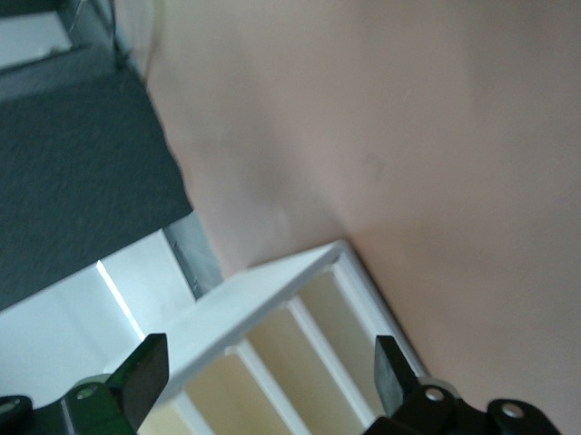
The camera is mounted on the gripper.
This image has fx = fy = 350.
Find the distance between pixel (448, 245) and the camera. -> about 11.6 inches
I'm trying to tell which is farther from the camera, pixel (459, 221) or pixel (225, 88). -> pixel (225, 88)
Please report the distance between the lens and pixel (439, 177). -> about 10.7 inches
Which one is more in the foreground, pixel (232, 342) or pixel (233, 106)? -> pixel (232, 342)
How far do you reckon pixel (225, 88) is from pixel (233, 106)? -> about 1.0 inches
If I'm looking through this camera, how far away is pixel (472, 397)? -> about 14.3 inches
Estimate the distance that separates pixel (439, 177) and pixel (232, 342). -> about 8.7 inches
